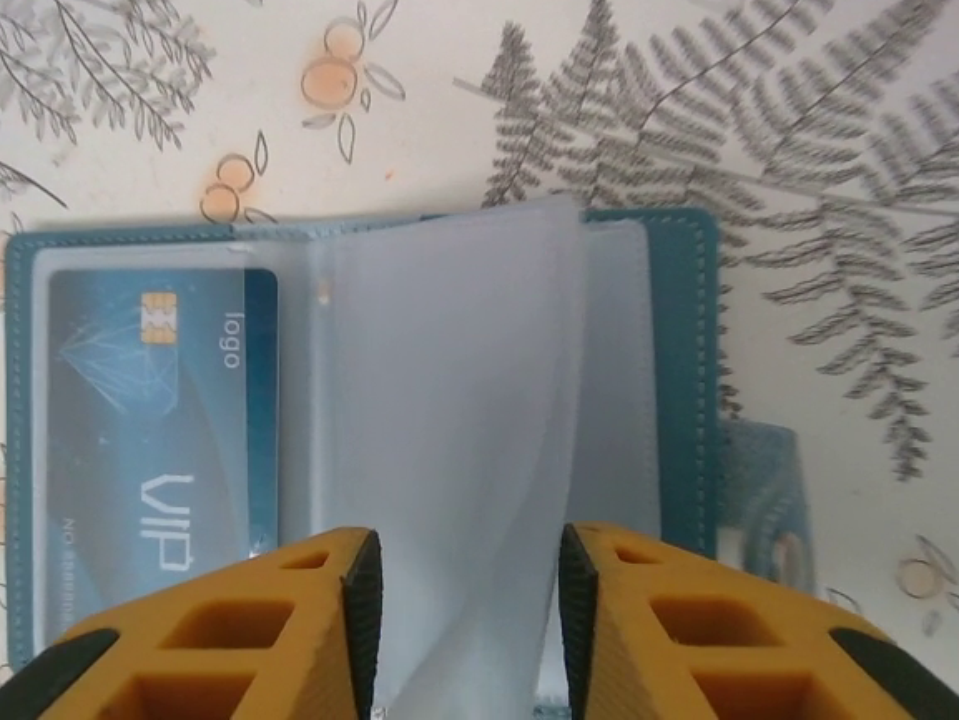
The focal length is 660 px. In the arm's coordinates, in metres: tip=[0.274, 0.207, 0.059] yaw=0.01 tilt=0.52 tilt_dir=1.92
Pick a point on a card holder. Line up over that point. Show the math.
Card holder: pixel (624, 404)
Spot straight below the gripper: (503, 502)
Gap right in the picture ≈ 0.023 m
Gap up in the picture ≈ 0.019 m
Picture right, in the arm's axes = (cos(yaw), sin(yaw)) = (cos(0.01), sin(0.01)) = (1.000, 0.010)
Picture up, in the arm's axes = (-sin(yaw), cos(yaw)) = (-0.010, 1.000)
Move = gap right × picture right + gap up × picture up = 0.023 × (1.000, 0.010) + 0.019 × (-0.010, 1.000) = (0.023, 0.019) m
Goal = tip + move = (0.274, 0.207) + (0.023, 0.019) = (0.297, 0.226) m
Length of the move = √(0.023² + 0.019²) = 0.030 m
Lined up to begin with (within 0.02 m)? 0.030 ≥ 0.02, so no
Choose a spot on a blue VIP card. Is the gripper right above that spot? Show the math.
Blue VIP card: pixel (152, 423)
Spot straight below the gripper: (503, 502)
Gap right in the picture ≈ -0.078 m
Gap up in the picture ≈ 0.014 m
Picture right, in the arm's axes = (cos(yaw), sin(yaw)) = (cos(0.01), sin(0.01)) = (1.000, 0.010)
Picture up, in the arm's axes = (-sin(yaw), cos(yaw)) = (-0.010, 1.000)
Move = gap right × picture right + gap up × picture up = -0.078 × (1.000, 0.010) + 0.014 × (-0.010, 1.000) = (-0.078, 0.013) m
Goal = tip + move = (0.274, 0.207) + (-0.078, 0.013) = (0.196, 0.220) m
Length of the move = √((-0.078)² + 0.013²) = 0.079 m
Lined up (within 0.02 m)? 0.079 ≥ 0.02, so no
